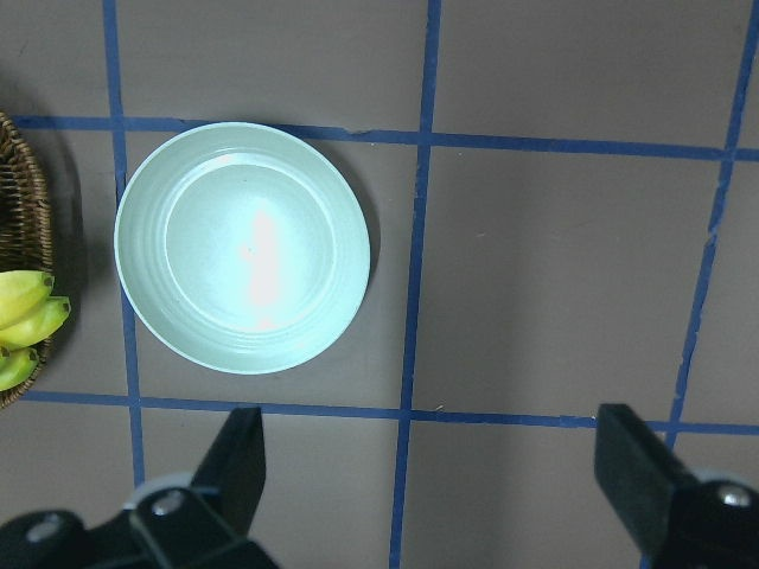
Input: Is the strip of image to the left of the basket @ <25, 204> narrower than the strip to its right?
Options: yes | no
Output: yes
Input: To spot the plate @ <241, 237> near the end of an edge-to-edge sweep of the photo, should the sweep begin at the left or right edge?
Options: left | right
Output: right
